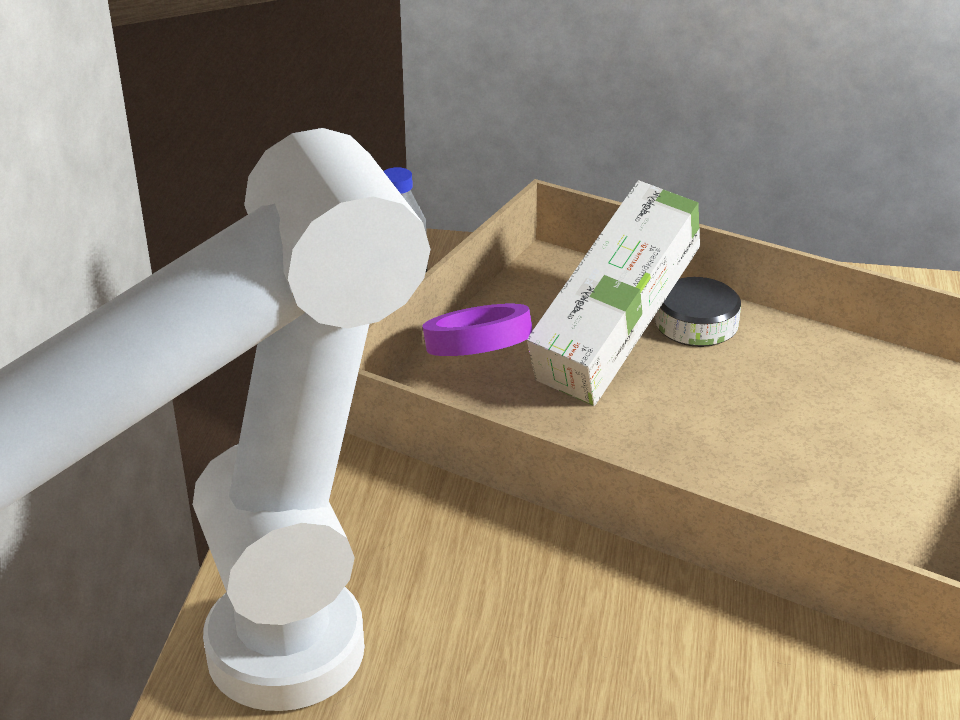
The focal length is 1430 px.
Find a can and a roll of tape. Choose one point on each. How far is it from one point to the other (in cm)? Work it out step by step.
Can: pixel (699, 312), depth ≈ 143.2 cm
Roll of tape: pixel (480, 334), depth ≈ 130.5 cm
Gap across the image ≈ 22.0 cm
Depth gap = 143.2 - 130.5 = 12.7 cm
Total distance = sqrt(gap across the image^2 + depth gap^2) = sqrt(22.0^2 + 12.7^2) = 25.4 cm
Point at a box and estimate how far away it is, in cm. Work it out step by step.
Location: (615, 292)
Edge pixels: (551, 386), (677, 195)
Apparent size = sqrt((677 - 551)^2 + (386 - 195)^2) = 229 px
True size ≈ 22.6 cm
Distance = focal length * true size / apparent size = 1430 * 22.6 / 229 = 141.1 cm
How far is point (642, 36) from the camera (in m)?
1.779
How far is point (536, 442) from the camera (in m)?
1.215
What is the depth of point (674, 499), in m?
1.166
